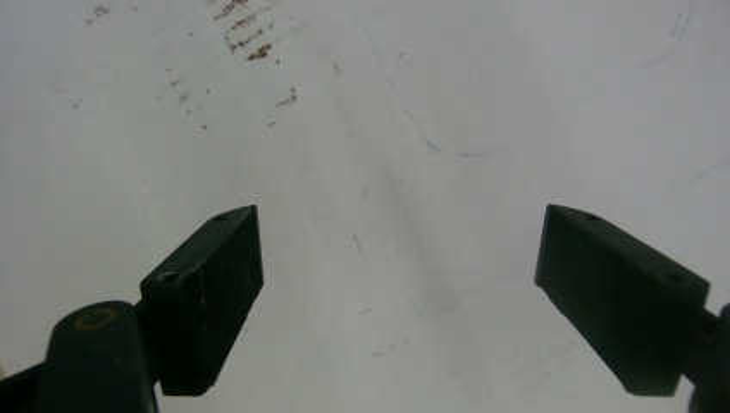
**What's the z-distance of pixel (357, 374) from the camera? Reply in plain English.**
Measured from the camera, pixel (357, 374) is 22.5 cm away.

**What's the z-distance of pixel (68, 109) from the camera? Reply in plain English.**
Measured from the camera, pixel (68, 109) is 23.0 cm away.

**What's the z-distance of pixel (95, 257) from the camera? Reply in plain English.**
Measured from the camera, pixel (95, 257) is 23.1 cm away.

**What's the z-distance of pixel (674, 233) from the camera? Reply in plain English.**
Measured from the camera, pixel (674, 233) is 21.7 cm away.

